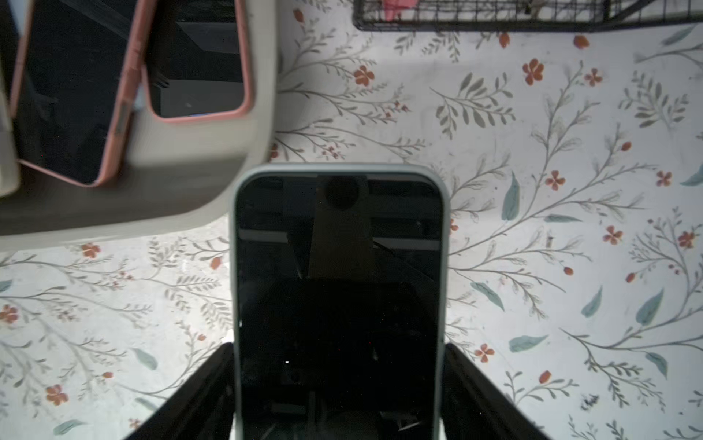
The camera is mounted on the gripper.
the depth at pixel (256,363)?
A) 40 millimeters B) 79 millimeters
B) 79 millimeters
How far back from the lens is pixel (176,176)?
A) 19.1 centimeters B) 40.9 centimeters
A) 19.1 centimeters
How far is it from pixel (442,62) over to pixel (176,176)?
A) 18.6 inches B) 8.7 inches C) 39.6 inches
B) 8.7 inches
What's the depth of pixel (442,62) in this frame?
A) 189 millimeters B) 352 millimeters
A) 189 millimeters
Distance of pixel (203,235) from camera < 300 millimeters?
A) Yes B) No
A) Yes
